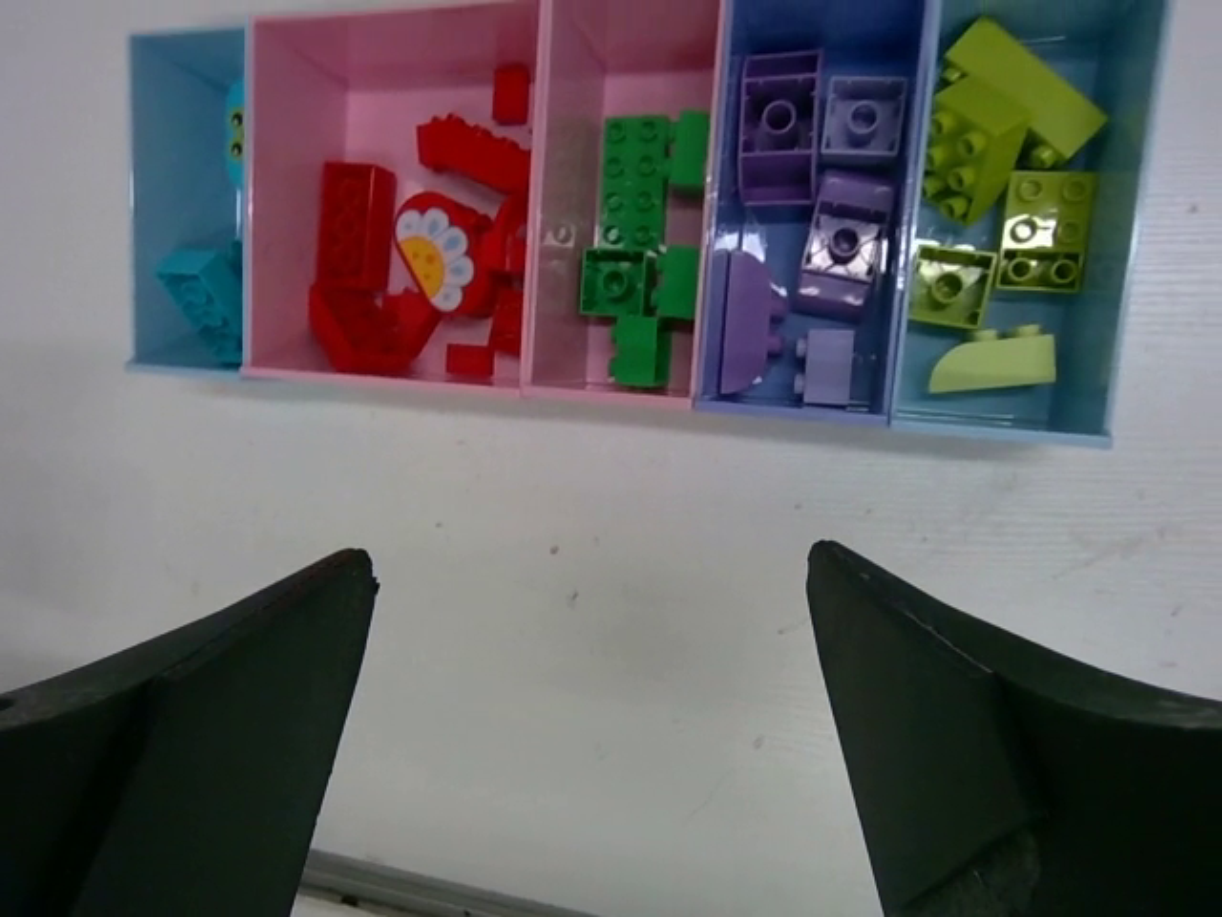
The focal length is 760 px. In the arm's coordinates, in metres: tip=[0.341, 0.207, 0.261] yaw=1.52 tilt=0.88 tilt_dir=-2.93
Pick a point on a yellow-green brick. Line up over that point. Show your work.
Yellow-green brick: pixel (990, 56)
Spot straight below the gripper: (748, 488)
Gap right in the picture ≈ 0.103 m
Gap up in the picture ≈ 0.178 m
Picture right, in the arm's axes = (cos(yaw), sin(yaw)) = (cos(1.52), sin(1.52)) = (0.051, 0.999)
Picture up, in the arm's axes = (-sin(yaw), cos(yaw)) = (-0.999, 0.051)
Move = gap right · picture right + gap up · picture up = 0.103 · (0.051, 0.999) + 0.178 · (-0.999, 0.051) = (-0.173, 0.112) m
New position = tip + move = (0.341, 0.207) + (-0.173, 0.112) = (0.168, 0.319) m
Length of the move = √((-0.173)² + 0.112²) = 0.206 m
Lined up before the move (within 0.02 m)? 0.206 ≥ 0.02, so no
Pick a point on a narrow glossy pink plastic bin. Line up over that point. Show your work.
Narrow glossy pink plastic bin: pixel (346, 85)
Spot straight below the gripper: (748, 488)
Gap right in the picture ≈ -0.209 m
Gap up in the picture ≈ 0.217 m
Picture right, in the arm's axes = (cos(yaw), sin(yaw)) = (cos(1.52), sin(1.52)) = (0.051, 0.999)
Picture up, in the arm's axes = (-sin(yaw), cos(yaw)) = (-0.999, 0.051)
Move = gap right · picture right + gap up · picture up = -0.209 · (0.051, 0.999) + 0.217 · (-0.999, 0.051) = (-0.227, -0.198) m
New position = tip + move = (0.341, 0.207) + (-0.227, -0.198) = (0.114, 0.009) m
Length of the move = √((-0.227)² + (-0.198)²) = 0.301 m
Lined up before the move (within 0.02 m)? 0.301 ≥ 0.02, so no
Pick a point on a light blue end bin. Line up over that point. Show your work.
Light blue end bin: pixel (184, 71)
Spot straight below the gripper: (748, 488)
Gap right in the picture ≈ -0.283 m
Gap up in the picture ≈ 0.219 m
Picture right, in the arm's axes = (cos(yaw), sin(yaw)) = (cos(1.52), sin(1.52)) = (0.051, 0.999)
Picture up, in the arm's axes = (-sin(yaw), cos(yaw)) = (-0.999, 0.051)
Move = gap right · picture right + gap up · picture up = -0.283 · (0.051, 0.999) + 0.219 · (-0.999, 0.051) = (-0.233, -0.272) m
New position = tip + move = (0.341, 0.207) + (-0.233, -0.272) = (0.108, -0.065) m
Length of the move = √((-0.233)² + (-0.272)²) = 0.358 m
Lined up before the move (within 0.02 m)? 0.358 ≥ 0.02, so no
